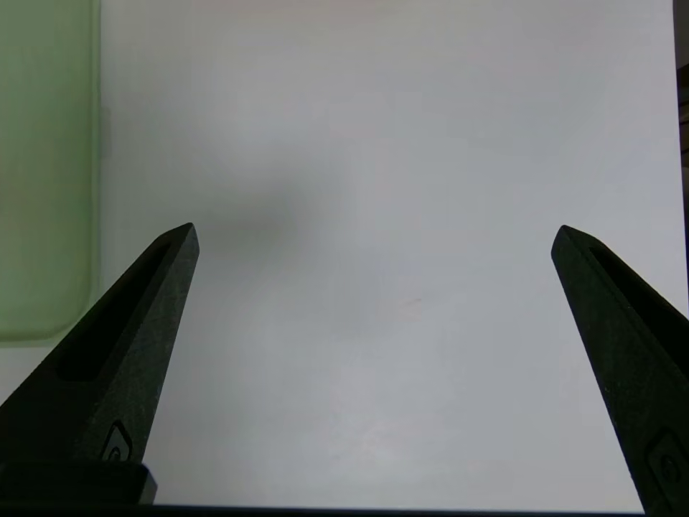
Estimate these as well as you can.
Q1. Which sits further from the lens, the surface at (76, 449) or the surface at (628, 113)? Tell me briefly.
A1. The surface at (628, 113) is further away.

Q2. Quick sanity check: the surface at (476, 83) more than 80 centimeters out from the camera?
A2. No.

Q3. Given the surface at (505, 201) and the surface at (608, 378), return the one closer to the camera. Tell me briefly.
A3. the surface at (608, 378)

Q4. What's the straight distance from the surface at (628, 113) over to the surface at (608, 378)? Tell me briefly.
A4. approx 32.4 centimeters

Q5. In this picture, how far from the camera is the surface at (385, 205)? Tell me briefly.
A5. It's about 30.9 centimeters away.

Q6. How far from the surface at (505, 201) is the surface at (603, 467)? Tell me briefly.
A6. About 19.6 centimeters apart.

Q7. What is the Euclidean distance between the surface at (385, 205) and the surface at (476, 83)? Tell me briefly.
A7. Just about 11.0 centimeters.

